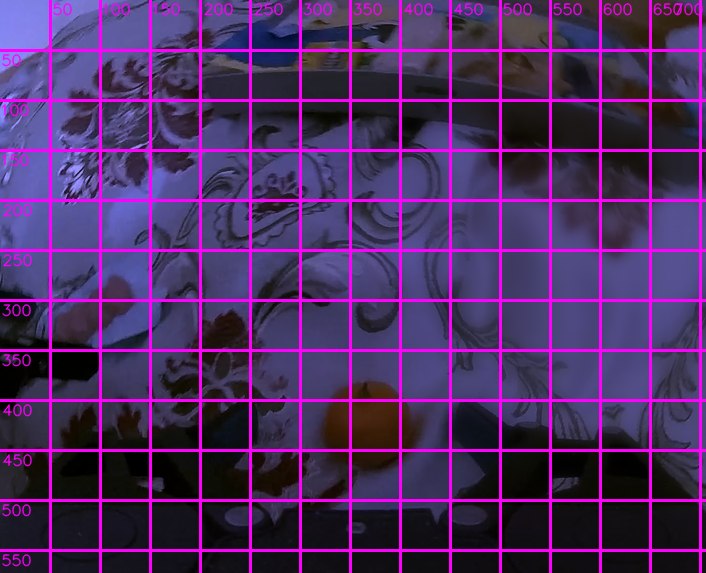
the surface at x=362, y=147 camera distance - 22.6 cm
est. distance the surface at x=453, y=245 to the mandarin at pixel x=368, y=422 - 9.3 cm
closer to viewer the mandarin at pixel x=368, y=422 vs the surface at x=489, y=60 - the mandarin at pixel x=368, y=422
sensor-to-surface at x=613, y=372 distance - 14.8 cm
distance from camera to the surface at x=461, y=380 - 16.6 cm
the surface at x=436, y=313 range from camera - 17.7 cm
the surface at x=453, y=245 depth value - 18.0 cm
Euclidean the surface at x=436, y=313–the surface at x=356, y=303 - 3.8 cm
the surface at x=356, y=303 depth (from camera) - 17.7 cm
